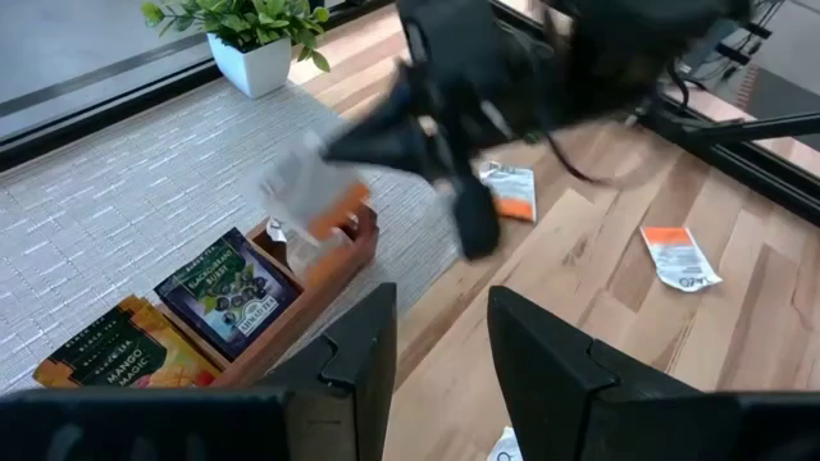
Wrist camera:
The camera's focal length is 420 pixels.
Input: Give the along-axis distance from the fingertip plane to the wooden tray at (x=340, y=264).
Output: Close to 21.5 cm.
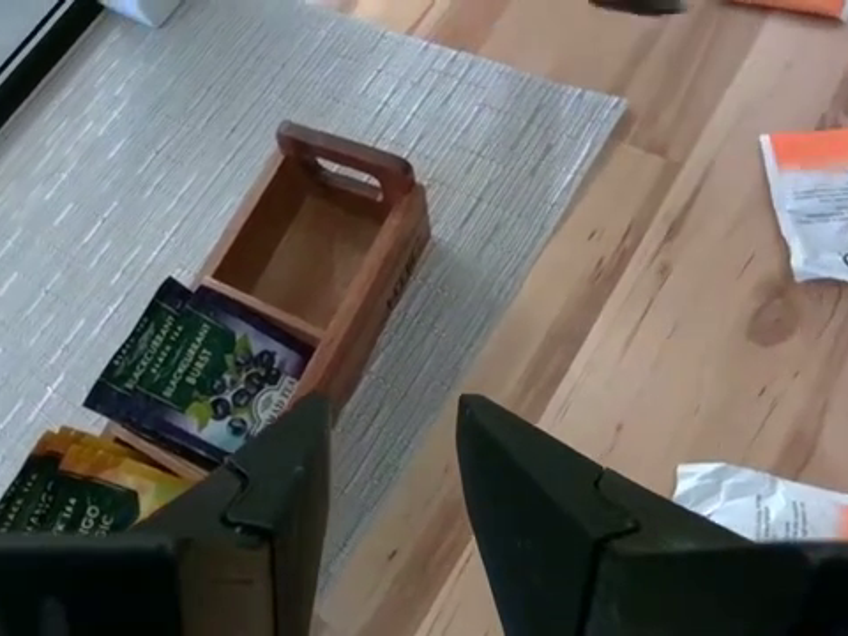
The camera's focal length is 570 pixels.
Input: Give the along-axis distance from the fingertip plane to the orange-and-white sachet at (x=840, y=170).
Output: Close to 18.7 cm.
